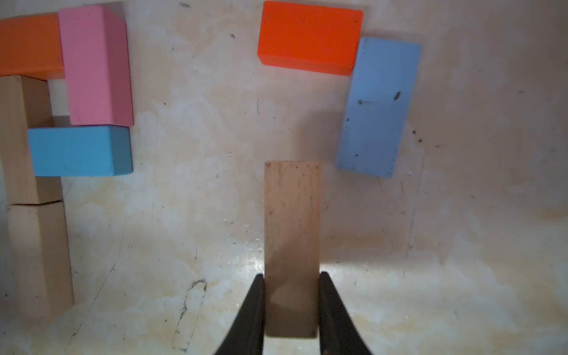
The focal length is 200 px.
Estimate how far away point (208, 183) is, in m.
0.128
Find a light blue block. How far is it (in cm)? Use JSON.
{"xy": [385, 69], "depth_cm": 9.7}
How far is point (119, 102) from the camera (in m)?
0.120
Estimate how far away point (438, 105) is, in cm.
10.9
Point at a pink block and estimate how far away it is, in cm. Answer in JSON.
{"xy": [91, 28], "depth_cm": 11.1}
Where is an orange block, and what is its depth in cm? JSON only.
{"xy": [308, 38], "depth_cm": 10.2}
